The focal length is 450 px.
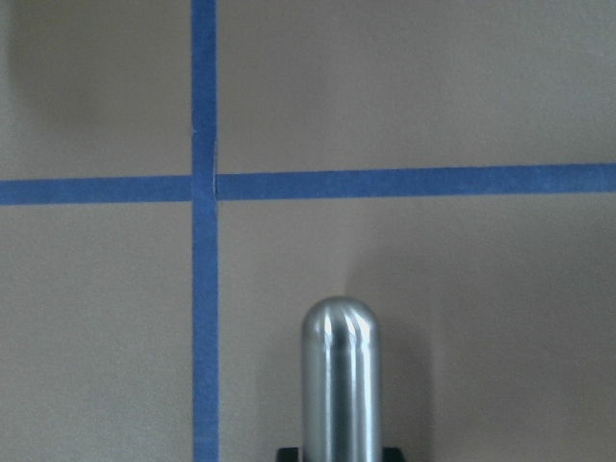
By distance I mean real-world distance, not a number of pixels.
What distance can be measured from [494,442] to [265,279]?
0.098m

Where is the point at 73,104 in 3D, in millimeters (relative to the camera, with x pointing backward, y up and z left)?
(-176, 51, 93)

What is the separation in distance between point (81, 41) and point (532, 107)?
0.172 m

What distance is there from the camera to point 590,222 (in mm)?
153

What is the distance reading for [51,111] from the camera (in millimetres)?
177

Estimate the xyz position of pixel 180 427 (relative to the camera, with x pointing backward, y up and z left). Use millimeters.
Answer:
(-169, -73, 48)

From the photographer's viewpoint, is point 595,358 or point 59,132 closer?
point 595,358

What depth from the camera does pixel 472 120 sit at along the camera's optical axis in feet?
0.519

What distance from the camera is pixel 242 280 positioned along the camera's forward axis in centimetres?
16.6

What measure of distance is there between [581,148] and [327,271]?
0.097 metres

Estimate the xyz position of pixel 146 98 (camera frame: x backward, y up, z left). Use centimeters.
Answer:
(-17.3, 5.2, 6.2)

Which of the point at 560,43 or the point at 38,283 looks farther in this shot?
the point at 38,283

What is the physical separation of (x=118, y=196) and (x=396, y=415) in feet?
0.432

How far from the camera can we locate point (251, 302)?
0.166 metres

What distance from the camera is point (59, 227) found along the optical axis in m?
0.176

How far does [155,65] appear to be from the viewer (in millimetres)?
173

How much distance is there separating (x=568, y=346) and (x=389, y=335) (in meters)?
0.061

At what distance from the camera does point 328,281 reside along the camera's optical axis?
0.162 m

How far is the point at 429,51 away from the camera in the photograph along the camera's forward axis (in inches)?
6.32

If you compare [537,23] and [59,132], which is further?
[59,132]

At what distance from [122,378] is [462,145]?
0.153m
